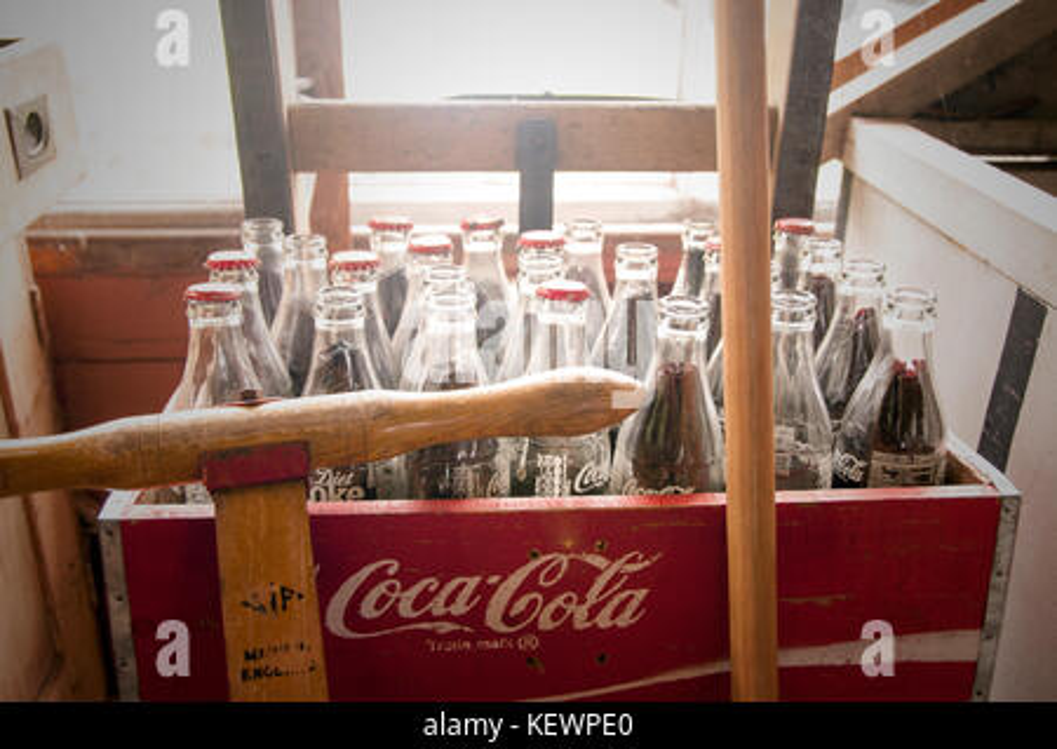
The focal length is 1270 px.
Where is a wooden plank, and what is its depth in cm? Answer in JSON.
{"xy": [496, 135], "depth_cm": 90.7}
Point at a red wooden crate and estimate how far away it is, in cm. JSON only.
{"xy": [588, 599], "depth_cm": 66.7}
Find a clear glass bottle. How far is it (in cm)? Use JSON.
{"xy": [212, 362], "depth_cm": 72.2}
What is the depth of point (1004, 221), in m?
0.825
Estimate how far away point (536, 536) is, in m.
0.652
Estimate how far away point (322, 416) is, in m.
0.587
